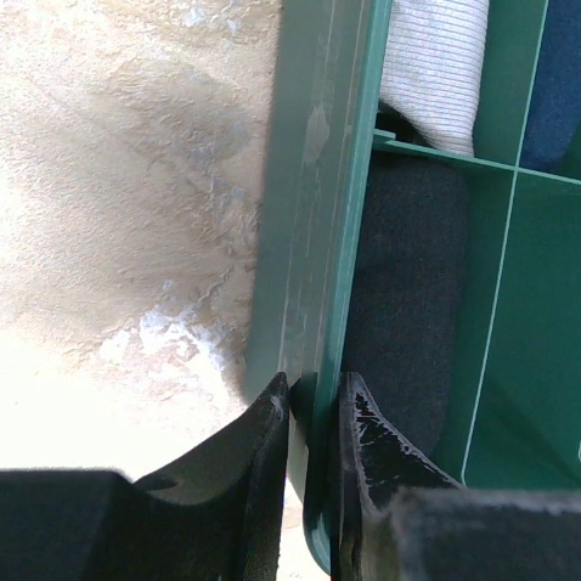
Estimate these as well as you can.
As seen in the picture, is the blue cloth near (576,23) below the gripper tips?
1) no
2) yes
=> 1)
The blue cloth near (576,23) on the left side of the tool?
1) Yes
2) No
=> 2)
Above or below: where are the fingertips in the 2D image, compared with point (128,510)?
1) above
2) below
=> 1)
